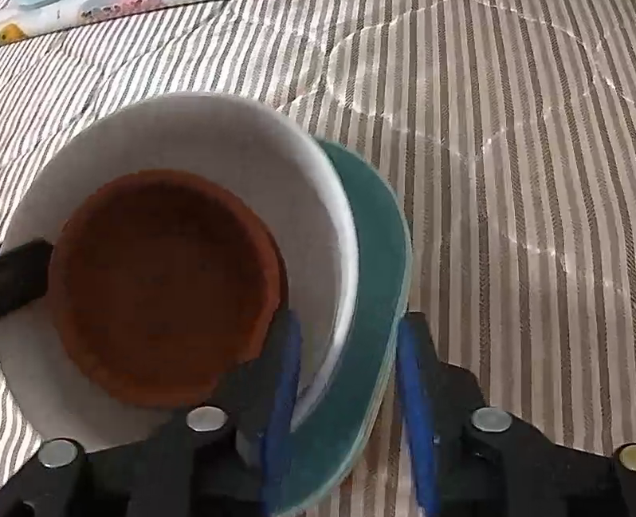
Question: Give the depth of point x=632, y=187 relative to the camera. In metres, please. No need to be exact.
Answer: 0.18 m

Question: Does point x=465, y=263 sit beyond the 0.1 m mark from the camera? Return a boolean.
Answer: true

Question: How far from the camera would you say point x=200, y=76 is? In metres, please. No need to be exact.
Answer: 0.26 m

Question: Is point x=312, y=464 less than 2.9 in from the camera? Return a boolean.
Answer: false

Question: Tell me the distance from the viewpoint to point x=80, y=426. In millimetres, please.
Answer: 131 mm

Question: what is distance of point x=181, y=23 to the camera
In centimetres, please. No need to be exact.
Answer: 29 cm

